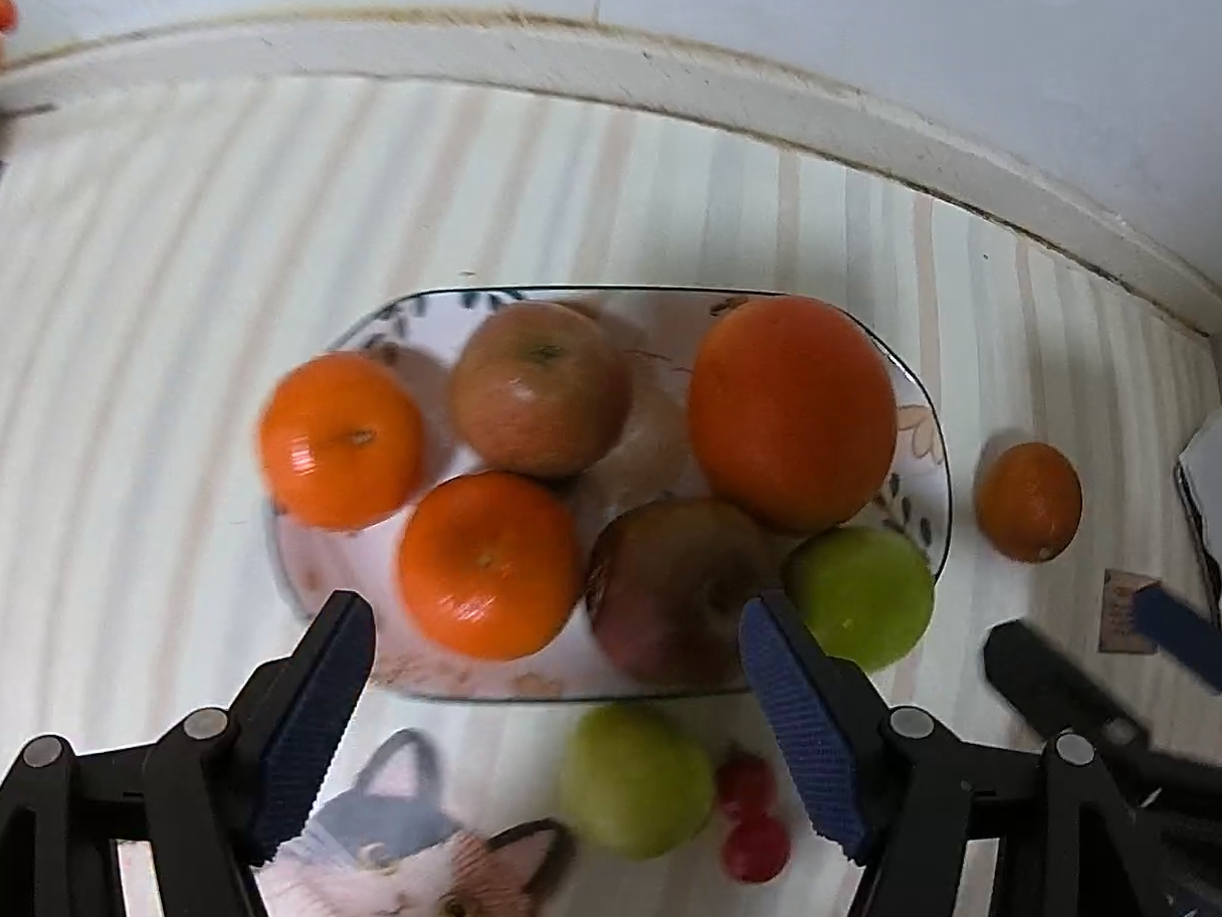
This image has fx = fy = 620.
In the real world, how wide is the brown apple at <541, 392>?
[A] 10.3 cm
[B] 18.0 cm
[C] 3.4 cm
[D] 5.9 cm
D
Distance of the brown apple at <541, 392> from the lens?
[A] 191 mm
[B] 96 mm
A
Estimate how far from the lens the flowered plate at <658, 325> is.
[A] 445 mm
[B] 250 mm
B
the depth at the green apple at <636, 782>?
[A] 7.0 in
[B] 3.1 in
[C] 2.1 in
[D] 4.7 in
A
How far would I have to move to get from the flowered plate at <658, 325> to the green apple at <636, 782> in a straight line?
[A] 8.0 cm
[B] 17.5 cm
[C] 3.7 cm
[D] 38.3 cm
B
